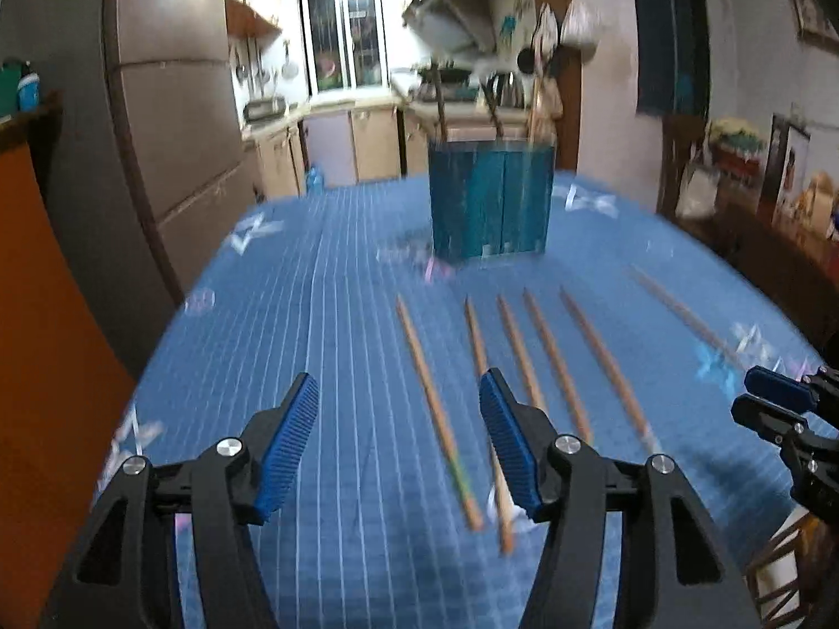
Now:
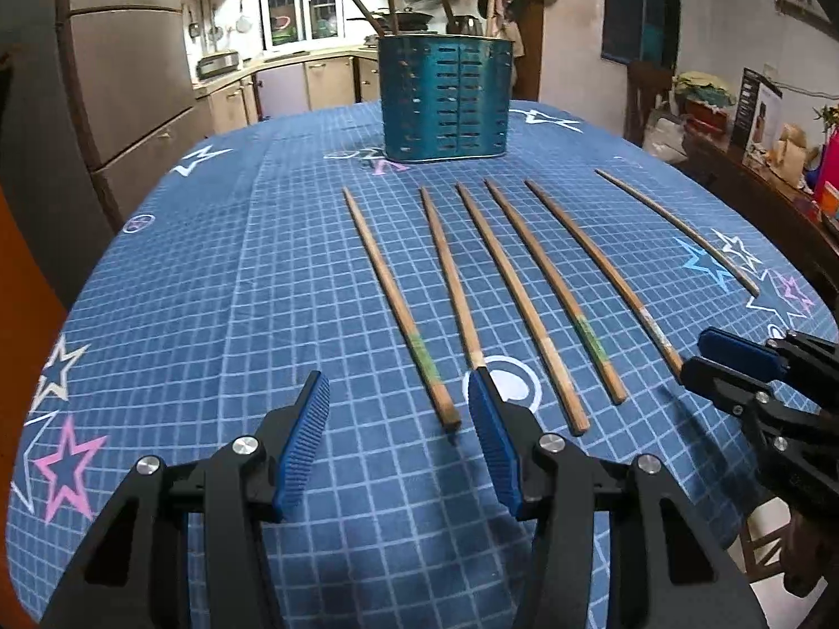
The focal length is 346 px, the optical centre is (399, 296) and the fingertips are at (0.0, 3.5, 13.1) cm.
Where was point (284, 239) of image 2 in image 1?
[344, 349]
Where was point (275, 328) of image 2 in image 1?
[341, 445]
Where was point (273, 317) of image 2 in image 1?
[339, 434]
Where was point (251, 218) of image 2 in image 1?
[312, 321]
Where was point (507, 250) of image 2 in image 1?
[539, 379]
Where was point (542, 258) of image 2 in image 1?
[567, 388]
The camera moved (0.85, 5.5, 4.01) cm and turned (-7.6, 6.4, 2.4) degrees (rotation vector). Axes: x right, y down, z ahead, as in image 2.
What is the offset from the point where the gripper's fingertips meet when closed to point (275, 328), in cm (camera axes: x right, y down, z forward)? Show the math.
Match in image 1: (341, 445)
Lens distortion: too large to triangulate
Depth by eye ≈ 18.0 cm
Right of the camera ≈ -6.8 cm
Down from the camera ≈ 1.7 cm
Offset = (right, down, depth) - fingertips = (-6.8, 1.7, 18.0) - (0.0, 3.5, 13.1) = (-6.8, -1.8, 4.9) cm
Between the fingers? no
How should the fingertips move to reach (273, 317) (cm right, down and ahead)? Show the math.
Match in image 1: (339, 434)
Lens distortion: too large to triangulate
Depth by eye ≈ 18.6 cm
Right of the camera ≈ -7.1 cm
Down from the camera ≈ 1.2 cm
Offset = (right, down, depth) - fingertips = (-7.1, 1.2, 18.6) - (0.0, 3.5, 13.1) = (-7.1, -2.3, 5.5) cm
Between the fingers? no
